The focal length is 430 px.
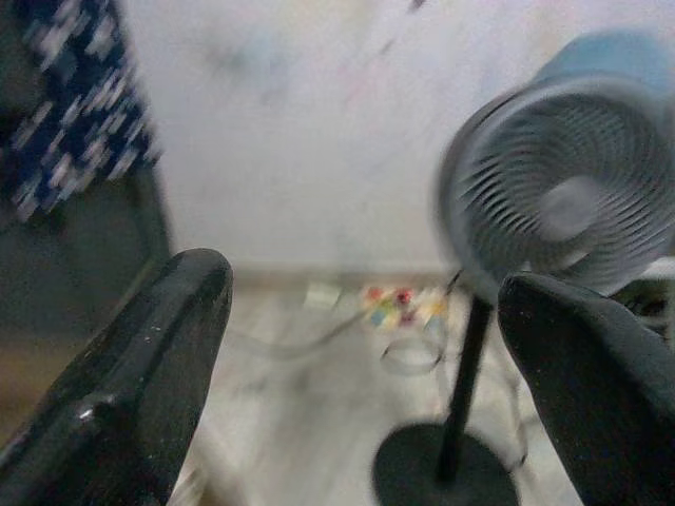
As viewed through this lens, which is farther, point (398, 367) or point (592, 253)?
point (398, 367)

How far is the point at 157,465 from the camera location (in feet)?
0.21

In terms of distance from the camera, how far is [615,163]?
445 mm

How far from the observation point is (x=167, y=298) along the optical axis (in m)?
0.07

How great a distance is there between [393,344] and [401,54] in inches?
30.12

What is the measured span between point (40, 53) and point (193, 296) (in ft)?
2.86

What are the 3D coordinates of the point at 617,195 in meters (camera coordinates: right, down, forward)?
(0.298, -0.064, 0.456)

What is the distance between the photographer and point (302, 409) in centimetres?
98.9

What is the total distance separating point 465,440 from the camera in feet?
2.99

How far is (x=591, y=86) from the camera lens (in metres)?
0.42

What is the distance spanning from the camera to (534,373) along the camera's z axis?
89mm

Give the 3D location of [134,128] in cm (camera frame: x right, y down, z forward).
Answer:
(-43.4, -26.8, 89.6)

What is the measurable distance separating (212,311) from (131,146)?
945 millimetres

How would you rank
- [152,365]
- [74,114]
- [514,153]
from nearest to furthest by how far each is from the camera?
[152,365] → [514,153] → [74,114]

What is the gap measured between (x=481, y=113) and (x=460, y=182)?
0.249 feet

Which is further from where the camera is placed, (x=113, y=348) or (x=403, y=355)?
(x=403, y=355)

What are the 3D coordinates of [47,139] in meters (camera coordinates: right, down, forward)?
(-0.501, -0.199, 0.728)

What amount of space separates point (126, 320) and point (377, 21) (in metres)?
1.14

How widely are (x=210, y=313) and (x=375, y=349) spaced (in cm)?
112.1

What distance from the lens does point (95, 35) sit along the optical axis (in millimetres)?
797

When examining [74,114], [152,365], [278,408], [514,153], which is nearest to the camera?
[152,365]

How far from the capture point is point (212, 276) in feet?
0.29

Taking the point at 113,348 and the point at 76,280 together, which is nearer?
the point at 113,348
